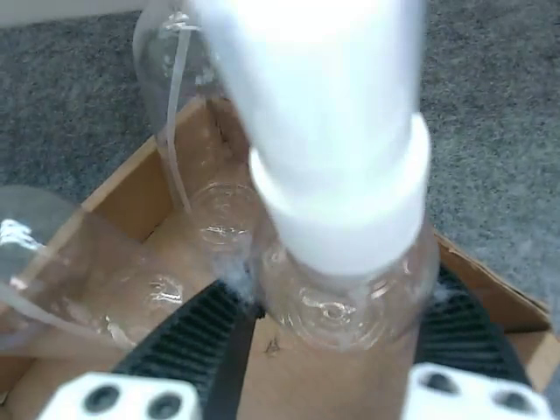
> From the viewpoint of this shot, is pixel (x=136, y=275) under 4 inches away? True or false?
false
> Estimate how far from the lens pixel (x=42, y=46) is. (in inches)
9.7 inches
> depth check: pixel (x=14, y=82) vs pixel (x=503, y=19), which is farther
pixel (x=14, y=82)
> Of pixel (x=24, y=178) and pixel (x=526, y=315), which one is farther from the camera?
pixel (x=24, y=178)
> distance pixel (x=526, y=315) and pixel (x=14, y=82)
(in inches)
11.1 inches
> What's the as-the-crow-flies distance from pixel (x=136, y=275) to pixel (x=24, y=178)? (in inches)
3.7 inches
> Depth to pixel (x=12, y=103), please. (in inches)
9.1 inches
